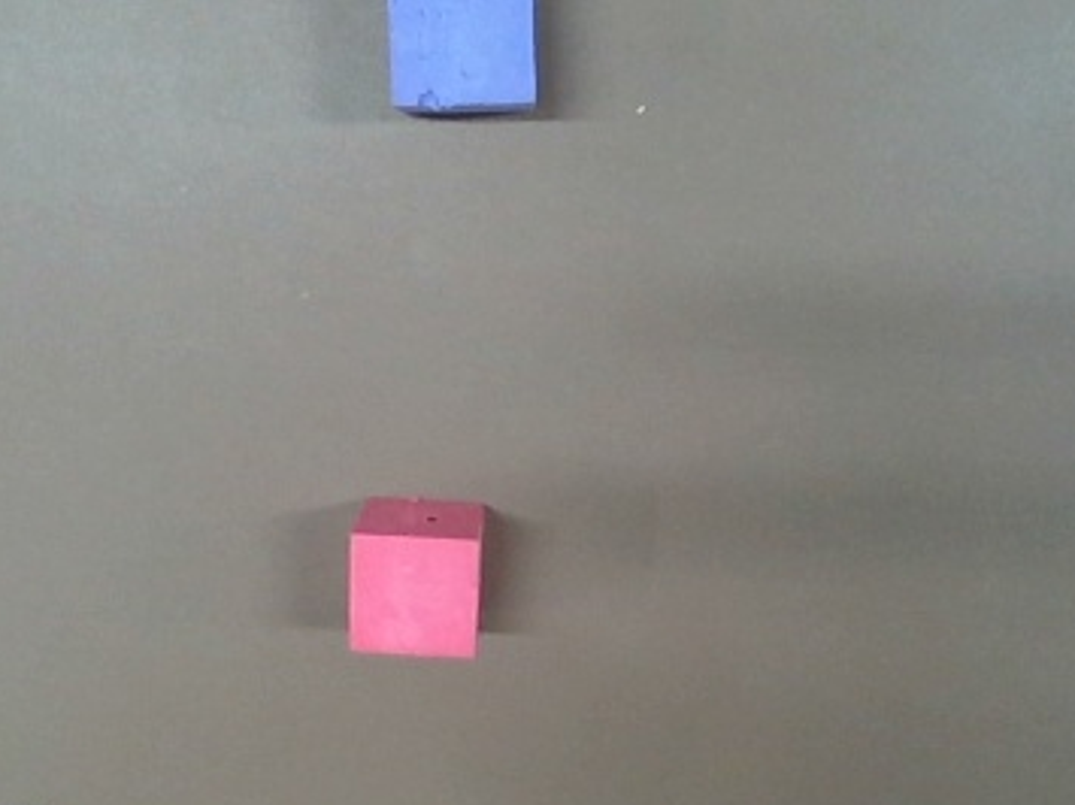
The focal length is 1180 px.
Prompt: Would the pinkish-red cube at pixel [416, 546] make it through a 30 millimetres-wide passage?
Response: no

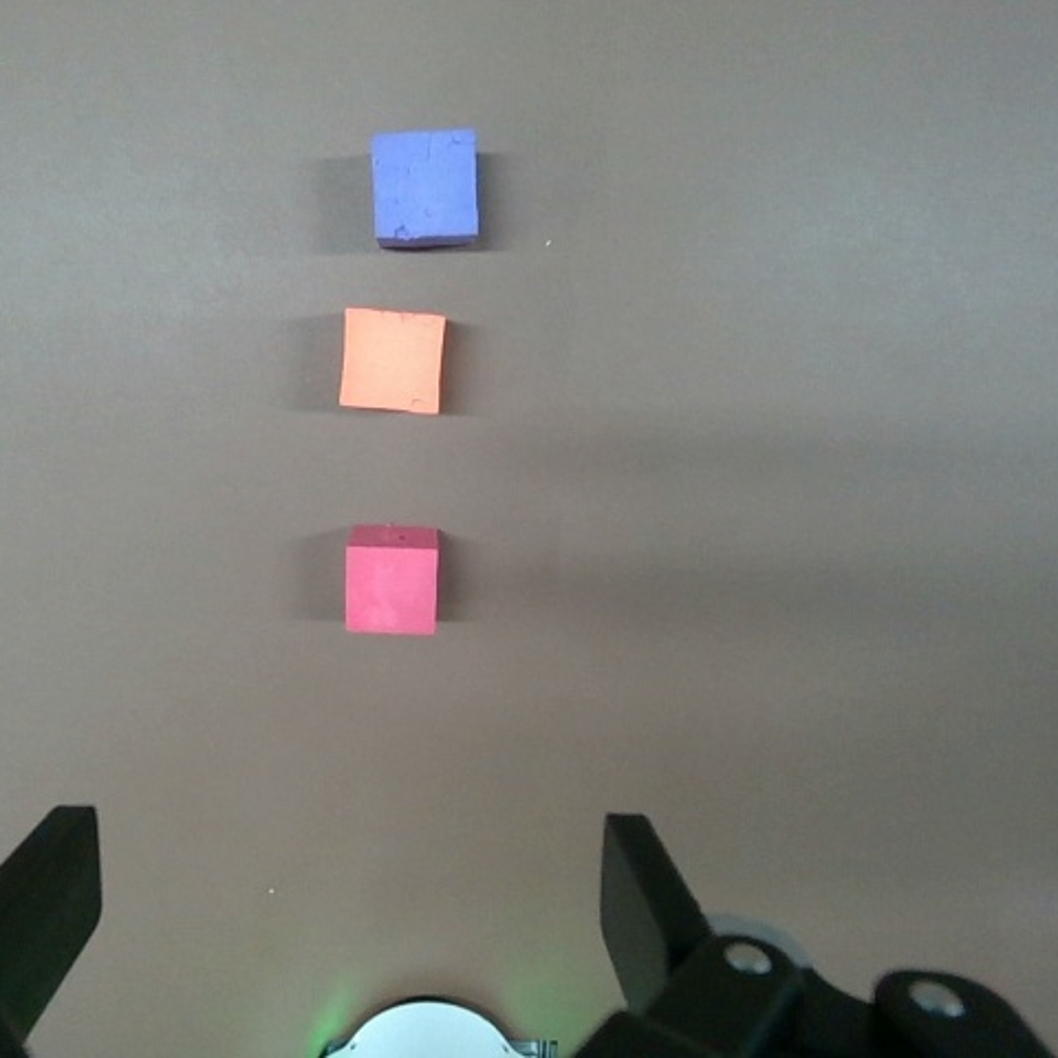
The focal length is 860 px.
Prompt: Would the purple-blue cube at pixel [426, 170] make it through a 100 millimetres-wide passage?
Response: yes

